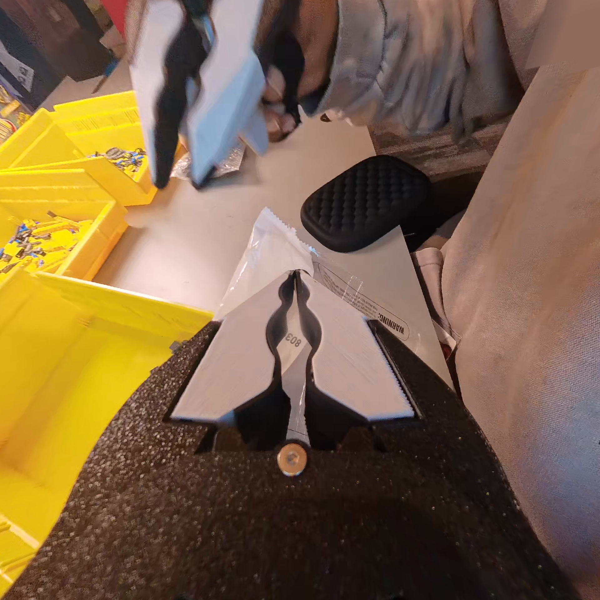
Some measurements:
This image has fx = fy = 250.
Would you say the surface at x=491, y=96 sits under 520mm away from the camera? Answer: Yes.
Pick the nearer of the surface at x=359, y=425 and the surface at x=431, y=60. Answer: The surface at x=359, y=425.
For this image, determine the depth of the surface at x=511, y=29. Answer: Around 217mm.
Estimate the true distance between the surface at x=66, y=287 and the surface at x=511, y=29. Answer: Around 505mm.
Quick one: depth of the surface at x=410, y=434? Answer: Around 61mm.
